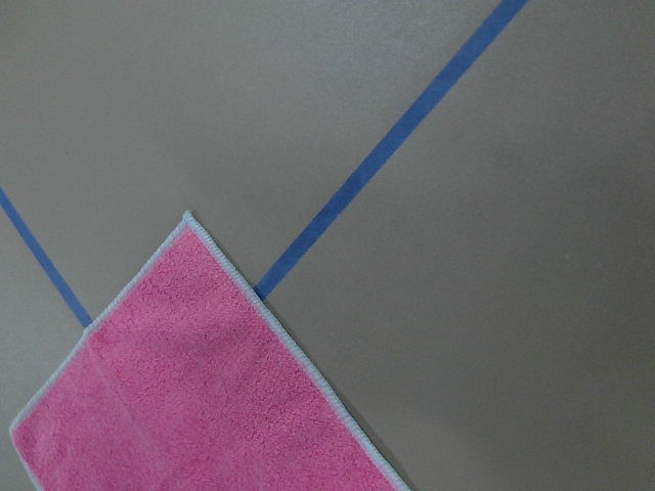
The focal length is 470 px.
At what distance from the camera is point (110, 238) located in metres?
0.334

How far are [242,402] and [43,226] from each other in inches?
8.34

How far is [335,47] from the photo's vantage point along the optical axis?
26.7 centimetres

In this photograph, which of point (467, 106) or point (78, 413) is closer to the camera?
point (467, 106)

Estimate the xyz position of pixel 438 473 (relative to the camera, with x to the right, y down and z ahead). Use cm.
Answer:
(5.7, 11.8, 24.2)

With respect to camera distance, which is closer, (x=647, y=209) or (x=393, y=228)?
(x=647, y=209)

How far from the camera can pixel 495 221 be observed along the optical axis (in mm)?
233

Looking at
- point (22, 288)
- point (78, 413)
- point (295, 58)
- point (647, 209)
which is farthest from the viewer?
point (22, 288)

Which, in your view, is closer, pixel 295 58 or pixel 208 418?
pixel 295 58

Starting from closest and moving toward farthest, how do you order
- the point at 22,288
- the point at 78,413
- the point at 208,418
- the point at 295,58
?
the point at 295,58
the point at 208,418
the point at 78,413
the point at 22,288

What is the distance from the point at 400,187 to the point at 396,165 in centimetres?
1.2

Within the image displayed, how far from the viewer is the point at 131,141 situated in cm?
32.7

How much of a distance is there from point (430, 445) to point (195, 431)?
0.149m

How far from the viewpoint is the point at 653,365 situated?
0.206 metres

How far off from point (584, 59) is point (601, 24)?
1.7 cm

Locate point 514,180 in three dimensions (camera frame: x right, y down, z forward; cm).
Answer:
(9.1, -3.1, 22.9)

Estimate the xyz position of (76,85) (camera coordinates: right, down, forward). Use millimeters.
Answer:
(-186, -117, 349)

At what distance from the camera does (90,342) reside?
34.0 centimetres

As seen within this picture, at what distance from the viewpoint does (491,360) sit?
0.764ft

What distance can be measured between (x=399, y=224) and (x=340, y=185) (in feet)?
0.134

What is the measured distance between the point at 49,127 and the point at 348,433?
31.2 cm

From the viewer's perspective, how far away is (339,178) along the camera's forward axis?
0.265 metres

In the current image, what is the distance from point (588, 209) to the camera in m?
0.217
